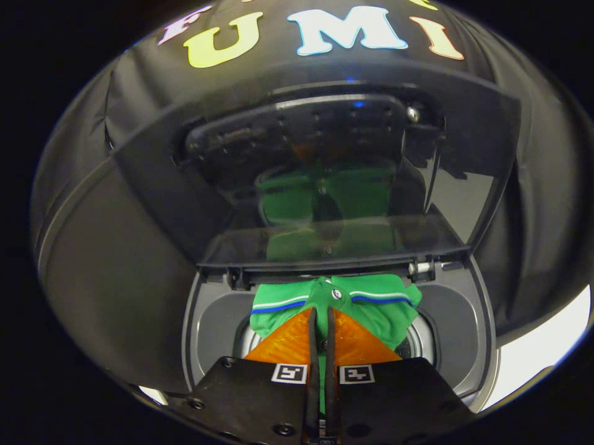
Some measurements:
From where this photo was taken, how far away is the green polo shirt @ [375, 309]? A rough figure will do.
The green polo shirt @ [375, 309] sits about 14 cm away.

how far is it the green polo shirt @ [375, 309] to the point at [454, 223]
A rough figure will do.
I'd say 14 cm.

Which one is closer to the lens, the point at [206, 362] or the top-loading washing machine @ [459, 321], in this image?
The closer one is the top-loading washing machine @ [459, 321].

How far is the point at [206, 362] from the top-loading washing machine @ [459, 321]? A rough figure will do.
Approximately 33 cm.

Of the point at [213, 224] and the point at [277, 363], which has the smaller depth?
The point at [277, 363], by the look of it.

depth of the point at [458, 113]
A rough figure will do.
About 9 cm.

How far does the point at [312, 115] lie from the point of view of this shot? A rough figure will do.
About 12 cm.

